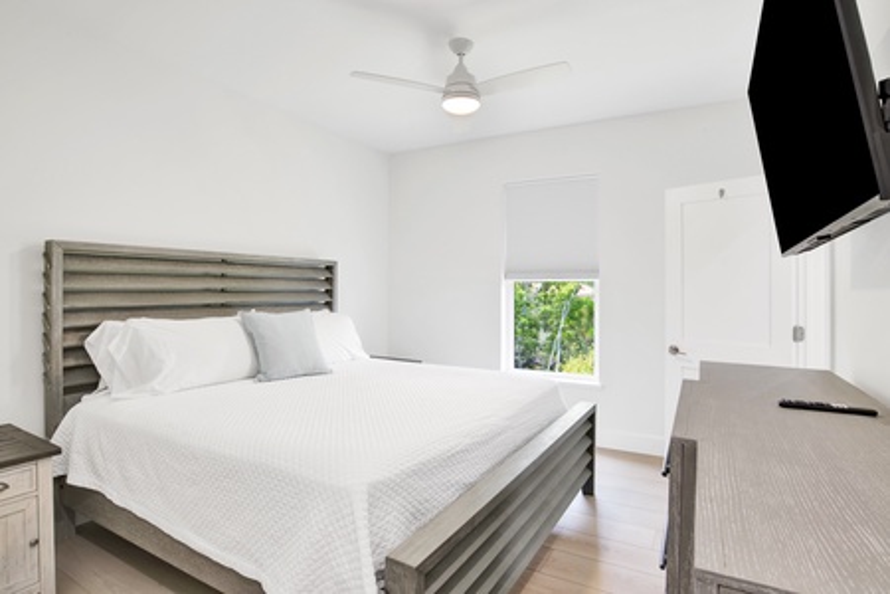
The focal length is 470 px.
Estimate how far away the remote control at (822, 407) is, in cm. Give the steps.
Opposite edges: (777, 403), (878, 412)
Physical size parallel to the image plane ≈ 28.1 cm
Size in the image = √((878 − 777)² + (412 − 403)²) = 101 px
Distance from the camera = focal length × physical size / size in the image = 470 × 28.1 / 101 = 130.8 cm
